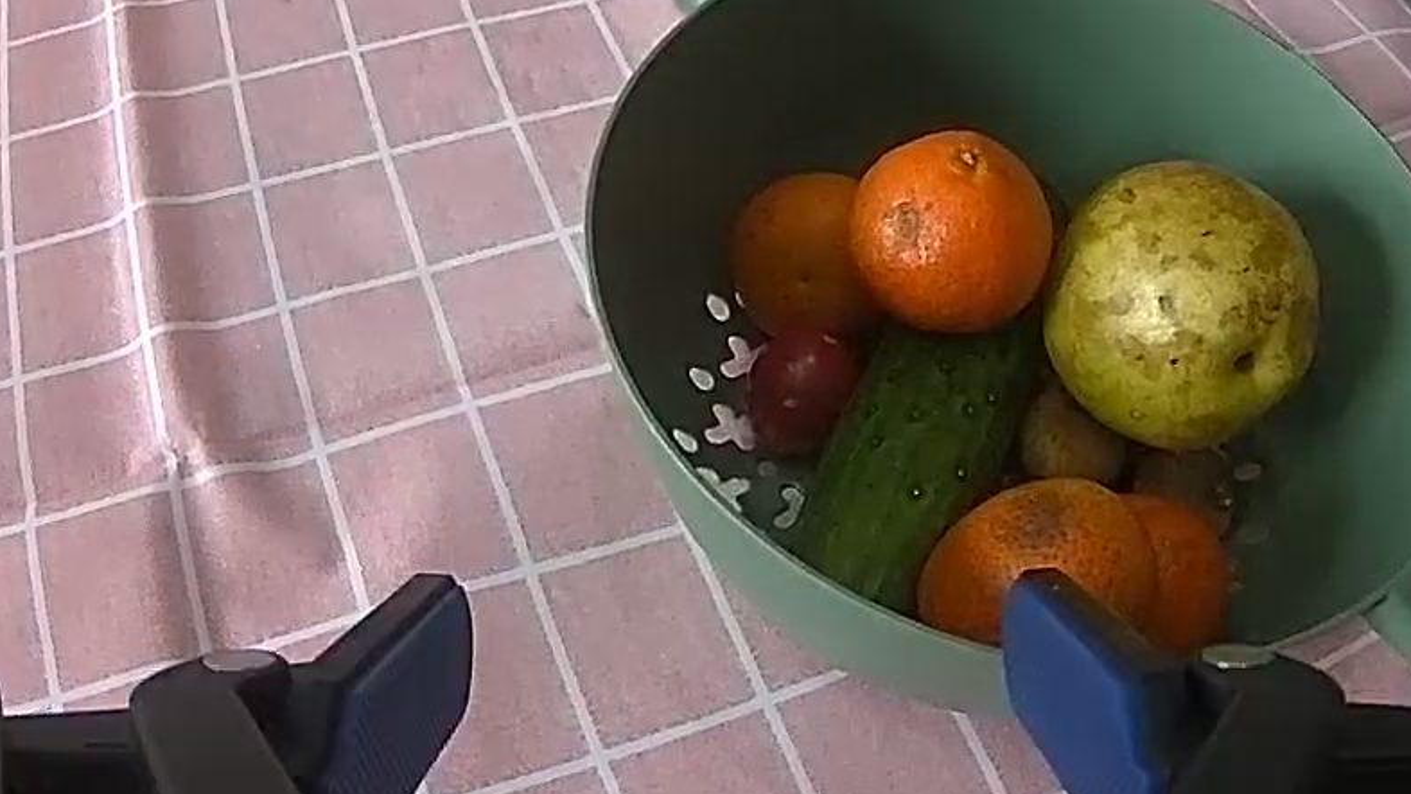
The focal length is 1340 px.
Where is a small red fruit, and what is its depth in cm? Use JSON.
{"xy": [803, 372], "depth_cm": 31.3}
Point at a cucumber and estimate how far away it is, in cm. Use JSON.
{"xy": [923, 439], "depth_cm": 28.2}
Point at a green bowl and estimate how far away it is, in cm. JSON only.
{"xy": [833, 56], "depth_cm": 33.7}
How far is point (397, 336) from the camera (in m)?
0.339
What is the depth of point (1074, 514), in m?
0.241
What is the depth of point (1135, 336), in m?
0.274
